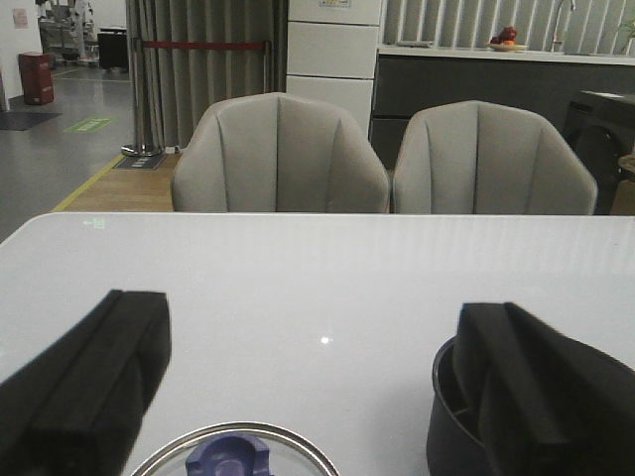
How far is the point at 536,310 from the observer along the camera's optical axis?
2.068ft

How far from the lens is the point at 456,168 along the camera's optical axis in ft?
3.94

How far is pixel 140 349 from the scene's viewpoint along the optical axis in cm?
8.5

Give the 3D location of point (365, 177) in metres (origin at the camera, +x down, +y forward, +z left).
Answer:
(-0.089, 1.103, -0.108)

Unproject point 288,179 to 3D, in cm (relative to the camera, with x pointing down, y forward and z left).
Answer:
(-8.7, 117.0, 7.2)

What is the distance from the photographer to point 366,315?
59.9cm

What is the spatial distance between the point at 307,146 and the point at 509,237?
1.685 ft

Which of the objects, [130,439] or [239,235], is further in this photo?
[239,235]

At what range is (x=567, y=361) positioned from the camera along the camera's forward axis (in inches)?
3.09

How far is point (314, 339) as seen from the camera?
1.801 ft

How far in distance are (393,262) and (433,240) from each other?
0.394 feet

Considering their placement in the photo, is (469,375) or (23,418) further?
(469,375)

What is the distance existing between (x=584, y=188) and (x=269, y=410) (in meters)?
0.97

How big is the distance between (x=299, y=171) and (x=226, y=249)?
0.45 metres

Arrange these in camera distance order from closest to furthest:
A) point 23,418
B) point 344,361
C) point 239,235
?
point 23,418
point 344,361
point 239,235

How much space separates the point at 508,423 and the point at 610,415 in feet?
0.05

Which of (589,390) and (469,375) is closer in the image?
(589,390)

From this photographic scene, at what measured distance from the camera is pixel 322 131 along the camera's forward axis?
45.26 inches

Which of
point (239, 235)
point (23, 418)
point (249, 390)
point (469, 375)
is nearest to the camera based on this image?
point (23, 418)

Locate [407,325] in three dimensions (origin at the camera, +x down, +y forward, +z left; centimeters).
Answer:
(13.1, 58.2, -10.6)

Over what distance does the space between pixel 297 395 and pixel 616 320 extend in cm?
42.4

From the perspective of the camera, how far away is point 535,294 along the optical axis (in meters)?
0.67

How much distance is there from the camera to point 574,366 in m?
0.08
